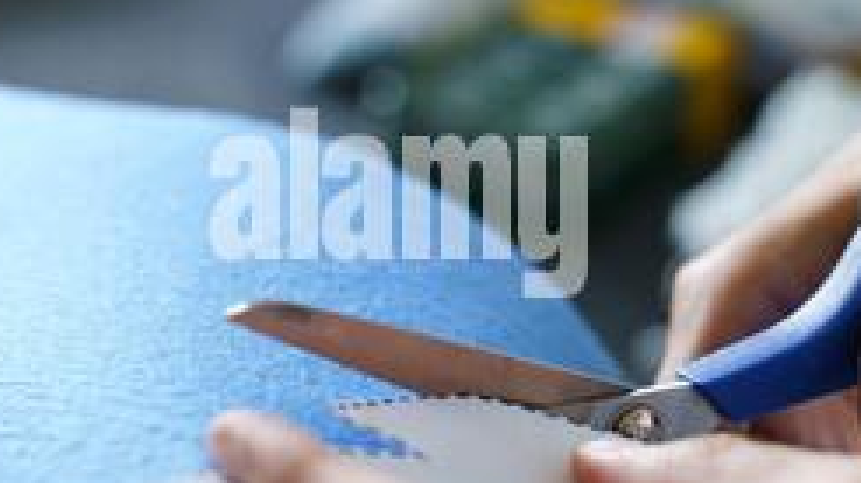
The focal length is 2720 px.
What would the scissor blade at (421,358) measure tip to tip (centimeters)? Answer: 9.7cm
